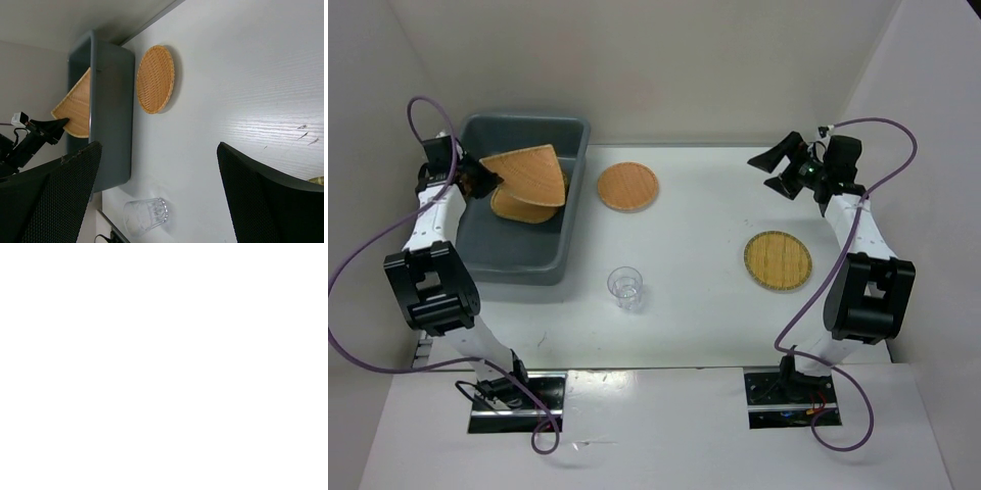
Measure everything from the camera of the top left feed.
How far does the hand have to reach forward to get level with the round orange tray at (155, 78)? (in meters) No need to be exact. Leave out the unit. 0.35
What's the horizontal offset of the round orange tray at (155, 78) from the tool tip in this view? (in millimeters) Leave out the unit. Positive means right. -26
